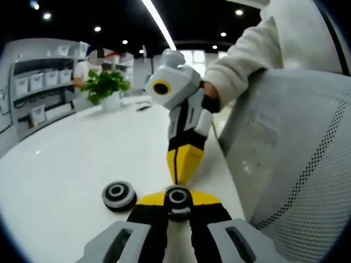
1. Please identify which of the metal wheel at pixel (178, 197) and the white pot at pixel (110, 102) is nearest the camera.
1. the white pot
2. the metal wheel
2
2. Please identify which of the leafy plant at pixel (105, 85) and point (200, 97) is nearest the camera.
1. the leafy plant at pixel (105, 85)
2. point (200, 97)
2
3. Please identify which of point (189, 114) and point (233, 84) is nearest the camera.
1. point (189, 114)
2. point (233, 84)
1
